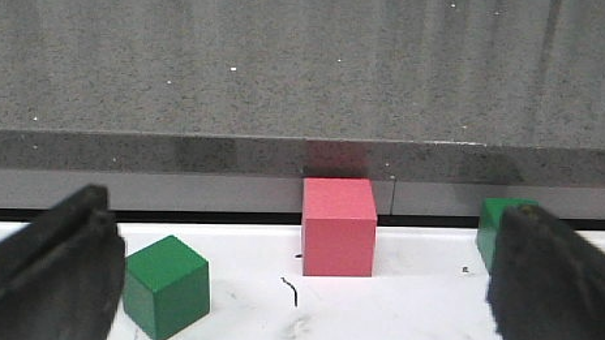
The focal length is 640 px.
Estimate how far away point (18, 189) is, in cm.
58.5
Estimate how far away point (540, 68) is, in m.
0.748
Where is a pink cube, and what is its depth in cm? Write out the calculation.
Position in the image: (338, 206)
Edges: (339, 179), (339, 275)
Apparent size = 275 - 179 = 96 px
Actual size ~ 8.2 cm
Distance = focal length * actual size / apparent size = 640 * 8.2 / 96 = 54.7 cm
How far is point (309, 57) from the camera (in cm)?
74.2
